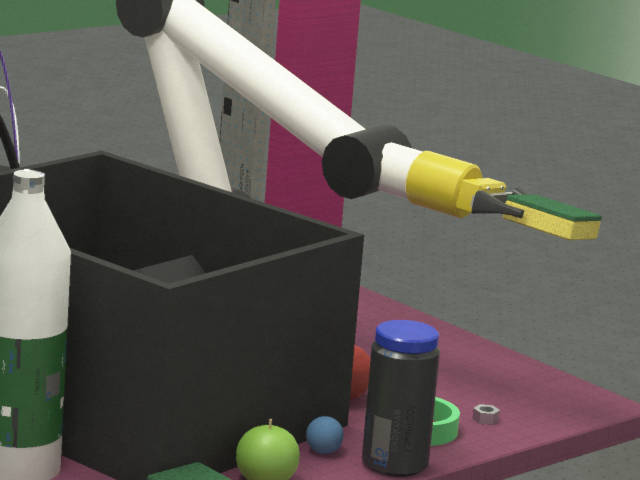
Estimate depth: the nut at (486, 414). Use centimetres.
251 centimetres
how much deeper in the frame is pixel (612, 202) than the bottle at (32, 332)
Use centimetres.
400 centimetres
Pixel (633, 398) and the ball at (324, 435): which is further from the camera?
pixel (633, 398)
